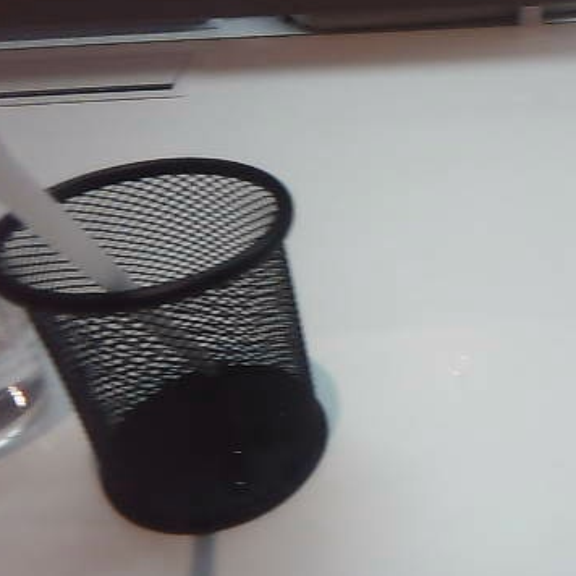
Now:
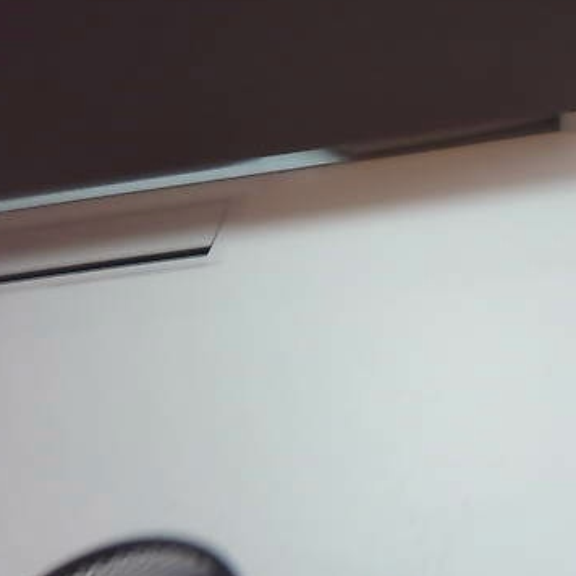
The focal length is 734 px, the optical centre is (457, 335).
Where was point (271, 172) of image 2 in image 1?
[232, 37]
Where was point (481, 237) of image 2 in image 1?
[450, 90]
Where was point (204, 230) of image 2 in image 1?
[165, 73]
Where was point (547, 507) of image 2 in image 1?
[529, 259]
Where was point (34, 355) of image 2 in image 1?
hidden
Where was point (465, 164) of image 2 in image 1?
[429, 42]
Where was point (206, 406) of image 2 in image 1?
hidden
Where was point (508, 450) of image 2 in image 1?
[490, 225]
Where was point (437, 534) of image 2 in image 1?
[428, 275]
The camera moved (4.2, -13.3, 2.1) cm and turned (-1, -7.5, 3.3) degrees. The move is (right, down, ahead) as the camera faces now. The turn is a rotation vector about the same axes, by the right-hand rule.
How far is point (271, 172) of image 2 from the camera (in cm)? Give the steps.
Same point in image 1: (232, 37)
Lens distortion: small
Without the rotation = (232, 37) rotated by (1, 7.5, -3.3) degrees = (316, 42)
Disparity in y = 42 − 172 = -130 px
Pixels from centre = 42 − 335 = -293 px
Depth = (focal length × move down − pixels from centre × move ahead) / disparity = (734 × (-13.3) − (-293) × 2.1) / (-130) = (-9762.2 − (-615.3)) / (-130) = -9146.9 / (-130) = 70.4 cm
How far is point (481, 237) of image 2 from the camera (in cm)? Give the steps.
Same point in image 1: (450, 90)
Lens distortion: small
Without the rotation = (450, 90) rotated by (1, 7.5, -3.3) degrees = (532, 72)
Disparity in y = 72 − 237 = -165 px
Pixels from centre = 72 − 335 = -263 px
Depth = (focal length × move down − pixels from centre × move ahead) / disparity = (734 × (-13.3) − (-263) × 2.1) / (-165) = (-9762.2 − (-552.3)) / (-165) = -9209.9 / (-165) = 55.8 cm
